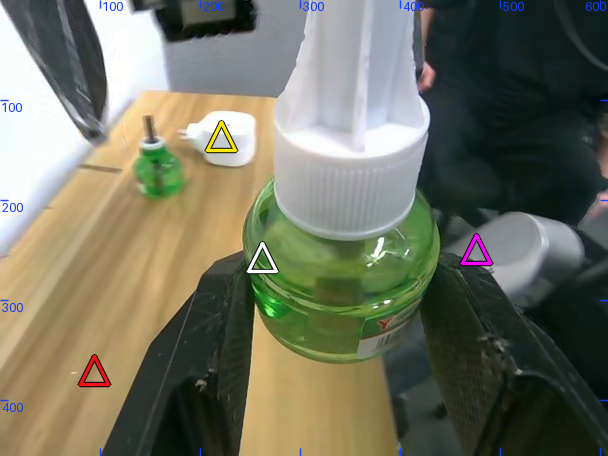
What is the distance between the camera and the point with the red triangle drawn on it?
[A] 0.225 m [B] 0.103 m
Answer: [A]
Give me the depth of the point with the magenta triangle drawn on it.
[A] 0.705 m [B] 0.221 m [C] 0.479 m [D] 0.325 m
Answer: [C]
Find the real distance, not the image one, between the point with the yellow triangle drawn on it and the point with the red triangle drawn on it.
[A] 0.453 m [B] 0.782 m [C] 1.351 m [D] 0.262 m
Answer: [D]
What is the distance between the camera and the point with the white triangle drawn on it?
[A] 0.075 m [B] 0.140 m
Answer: [A]
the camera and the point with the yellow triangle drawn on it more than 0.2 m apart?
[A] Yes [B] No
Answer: [A]
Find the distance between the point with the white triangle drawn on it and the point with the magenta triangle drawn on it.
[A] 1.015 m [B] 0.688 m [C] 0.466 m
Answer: [C]
